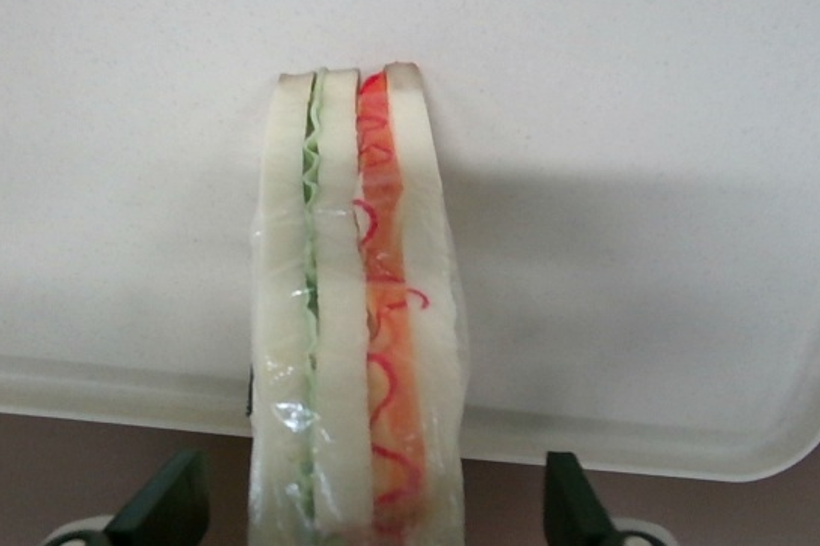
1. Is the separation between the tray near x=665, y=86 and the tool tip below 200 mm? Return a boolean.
True
